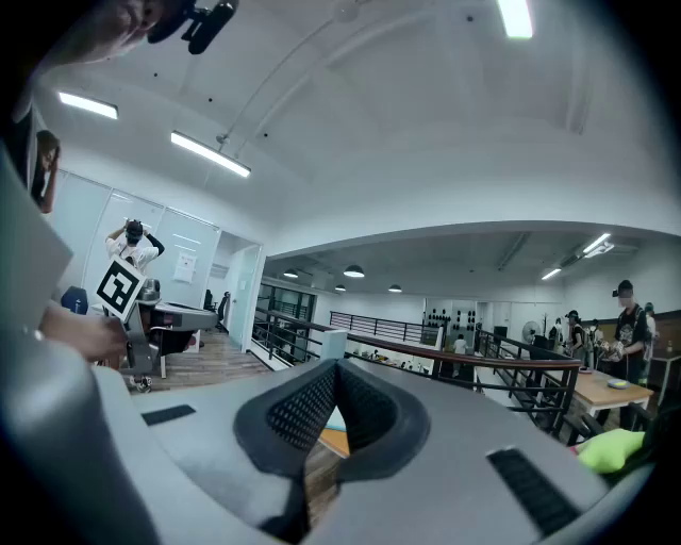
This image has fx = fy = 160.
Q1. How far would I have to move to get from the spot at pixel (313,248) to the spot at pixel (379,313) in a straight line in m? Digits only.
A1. 5.48

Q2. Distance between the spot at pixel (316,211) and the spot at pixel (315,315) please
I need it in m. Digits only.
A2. 6.14

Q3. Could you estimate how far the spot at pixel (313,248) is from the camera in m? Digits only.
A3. 2.50

